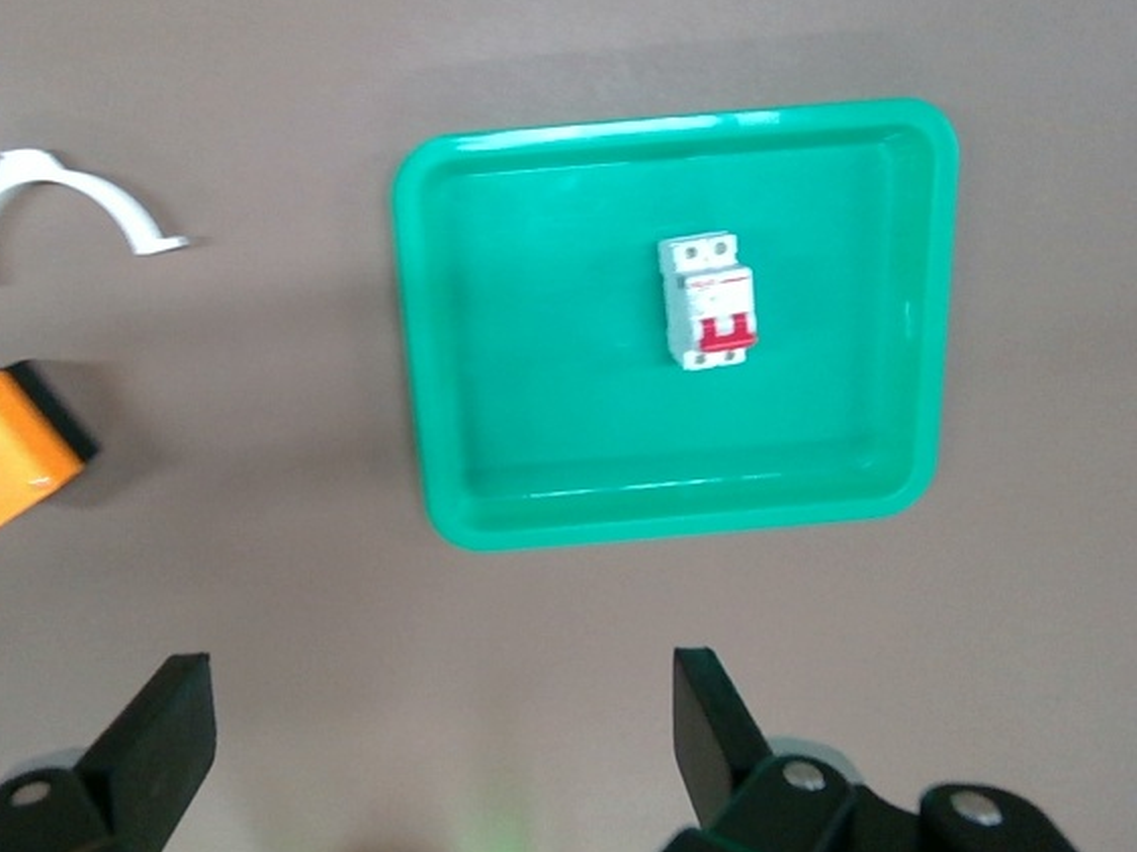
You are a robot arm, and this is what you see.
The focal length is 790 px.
> Let me know whether the green tray at (563, 426) exceeds 60 cm in width. Write 1 for yes and 0 for no.
0
> What's the range from the camera to the green tray at (563, 426)? (in cm) Tell me briefly.
The camera is separated from the green tray at (563, 426) by 52.1 cm.
